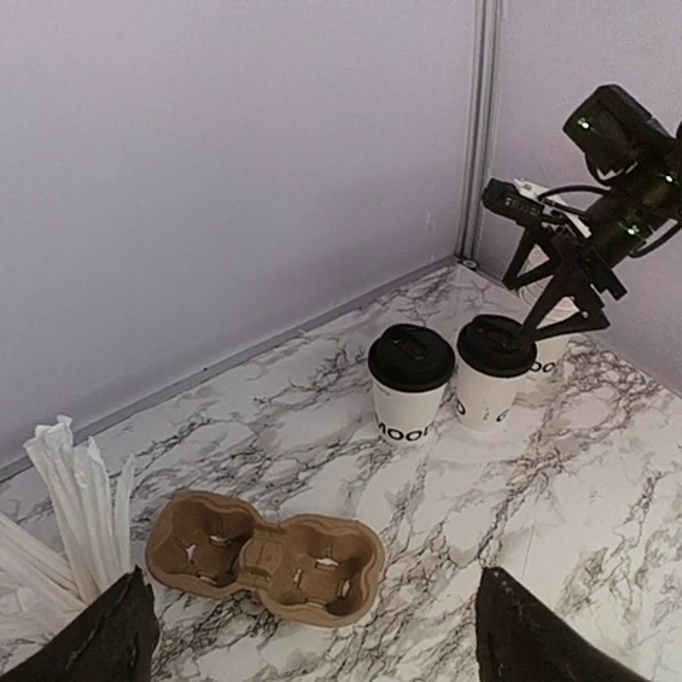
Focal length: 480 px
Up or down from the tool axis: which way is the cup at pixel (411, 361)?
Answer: down
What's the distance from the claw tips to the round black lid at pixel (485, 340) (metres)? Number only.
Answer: 0.436
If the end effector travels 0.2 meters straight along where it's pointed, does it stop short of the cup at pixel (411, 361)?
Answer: Yes
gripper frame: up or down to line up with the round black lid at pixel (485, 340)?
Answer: down
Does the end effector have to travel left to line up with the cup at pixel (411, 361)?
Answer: No
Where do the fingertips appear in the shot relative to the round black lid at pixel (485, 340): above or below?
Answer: Below
